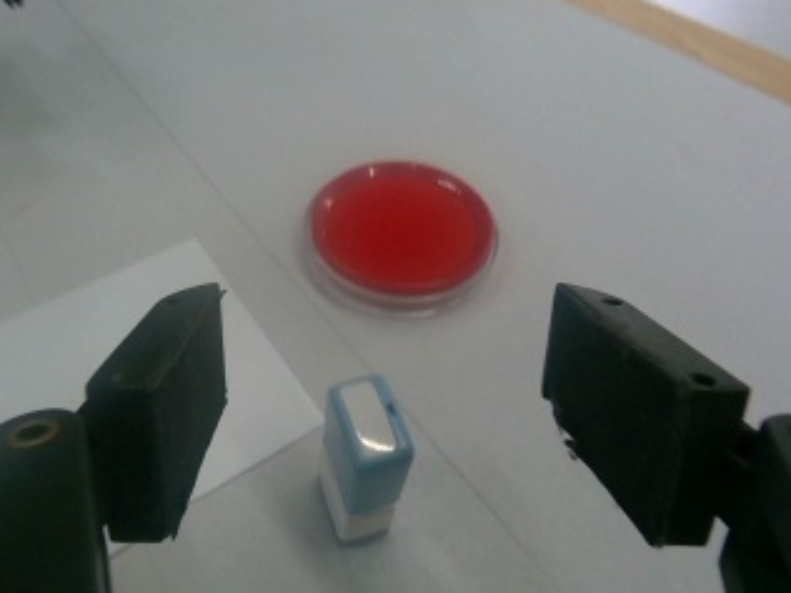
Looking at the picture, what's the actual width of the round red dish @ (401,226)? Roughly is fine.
roughly 74 millimetres
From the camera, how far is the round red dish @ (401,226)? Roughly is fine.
roughly 229 millimetres
